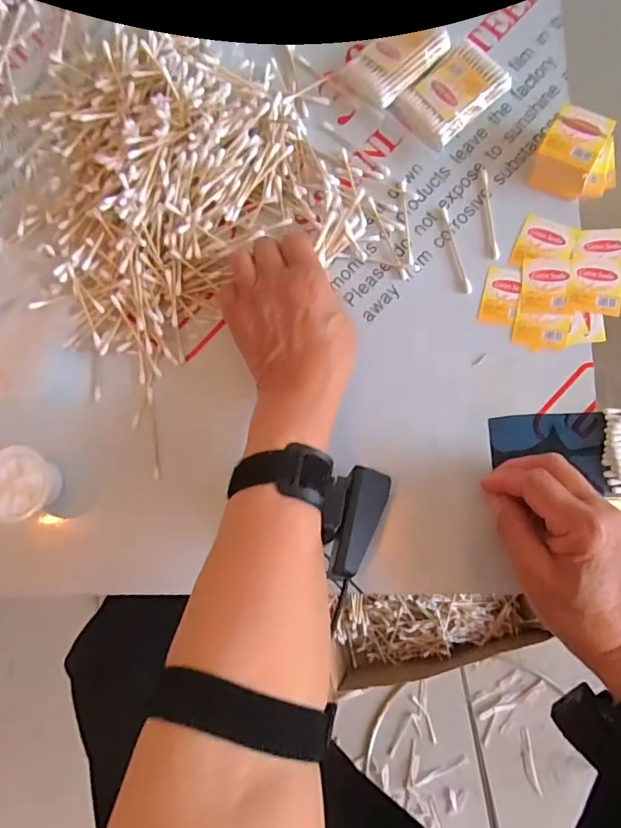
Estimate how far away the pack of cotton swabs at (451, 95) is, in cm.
40.4
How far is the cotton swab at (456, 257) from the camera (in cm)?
39.2
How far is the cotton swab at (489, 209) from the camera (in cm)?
39.3
